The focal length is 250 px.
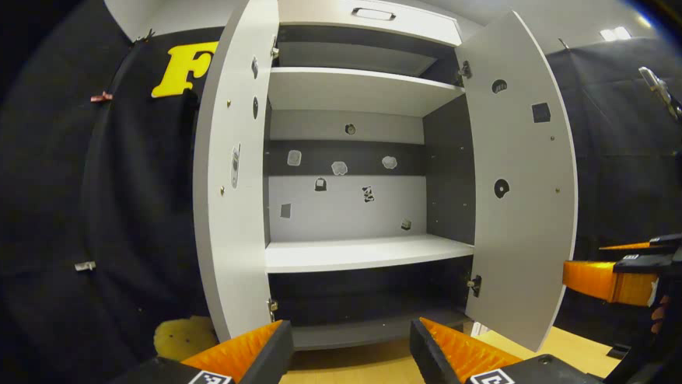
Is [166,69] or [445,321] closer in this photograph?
[445,321]

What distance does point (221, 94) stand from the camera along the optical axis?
0.18 meters

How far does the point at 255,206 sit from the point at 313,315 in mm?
346

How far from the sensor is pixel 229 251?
0.682ft

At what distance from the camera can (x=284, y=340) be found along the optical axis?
0.400 ft

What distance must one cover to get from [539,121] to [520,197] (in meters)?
0.16

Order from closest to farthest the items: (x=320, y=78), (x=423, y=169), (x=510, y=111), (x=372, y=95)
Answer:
1. (x=510, y=111)
2. (x=320, y=78)
3. (x=372, y=95)
4. (x=423, y=169)

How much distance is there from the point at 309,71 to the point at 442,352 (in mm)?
571

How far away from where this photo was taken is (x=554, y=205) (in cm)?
28.5

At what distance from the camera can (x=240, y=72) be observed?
0.23m

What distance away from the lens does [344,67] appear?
70.4 cm

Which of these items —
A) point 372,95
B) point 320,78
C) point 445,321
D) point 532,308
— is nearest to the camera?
point 532,308

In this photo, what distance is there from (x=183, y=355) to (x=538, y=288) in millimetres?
703

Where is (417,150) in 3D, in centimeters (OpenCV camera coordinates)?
(24.9, -15.8, 77.9)

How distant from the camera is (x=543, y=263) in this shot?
28.9 centimetres

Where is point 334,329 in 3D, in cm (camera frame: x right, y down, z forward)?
(-1.8, 32.9, 45.2)

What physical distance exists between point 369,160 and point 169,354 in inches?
31.16

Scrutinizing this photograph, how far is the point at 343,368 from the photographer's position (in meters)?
0.43

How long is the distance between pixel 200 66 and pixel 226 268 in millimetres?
934

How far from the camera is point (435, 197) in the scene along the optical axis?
688 millimetres

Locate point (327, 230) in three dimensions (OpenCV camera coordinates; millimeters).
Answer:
(-41, 126, 710)

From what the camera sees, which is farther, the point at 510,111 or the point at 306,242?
the point at 306,242

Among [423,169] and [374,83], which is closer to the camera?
[374,83]
